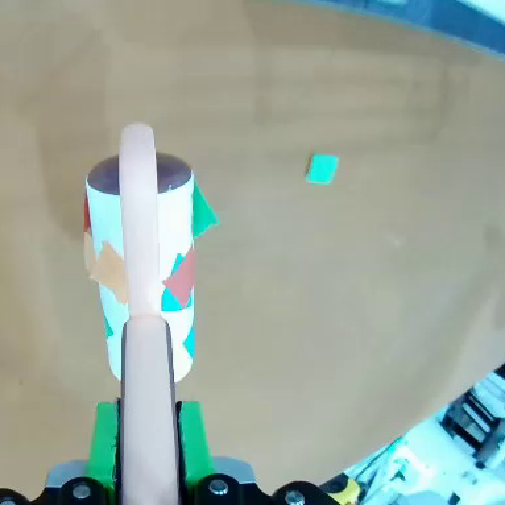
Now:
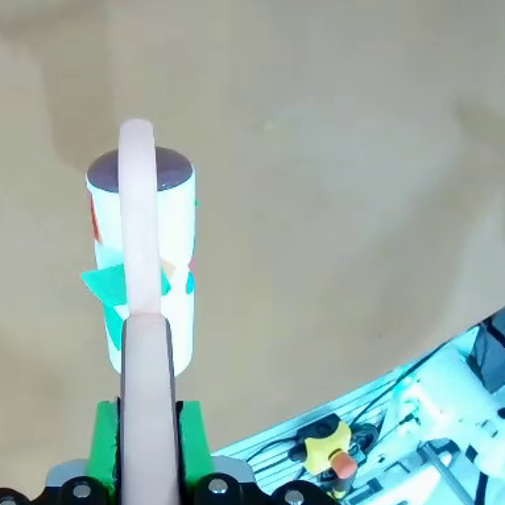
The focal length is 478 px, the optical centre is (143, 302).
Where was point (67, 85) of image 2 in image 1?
[309, 197]
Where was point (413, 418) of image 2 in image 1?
[399, 475]
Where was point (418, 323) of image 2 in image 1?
[432, 392]
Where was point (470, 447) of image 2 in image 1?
[453, 494]
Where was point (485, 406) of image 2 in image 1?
[465, 460]
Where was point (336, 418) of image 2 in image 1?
[345, 477]
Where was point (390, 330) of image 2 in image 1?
[416, 397]
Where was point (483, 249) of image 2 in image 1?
[479, 333]
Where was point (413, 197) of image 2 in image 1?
[453, 295]
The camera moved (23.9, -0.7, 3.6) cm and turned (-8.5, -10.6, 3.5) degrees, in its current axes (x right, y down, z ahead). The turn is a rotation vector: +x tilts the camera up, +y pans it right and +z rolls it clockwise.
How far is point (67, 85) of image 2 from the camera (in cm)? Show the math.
Same point in image 1: (309, 197)
Lens distortion: too large to triangulate
Depth by eye ≈ 28.1 cm
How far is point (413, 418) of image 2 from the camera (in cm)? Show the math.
Same point in image 1: (399, 475)
Lens distortion: too large to triangulate
Depth by eye ≈ 80.9 cm
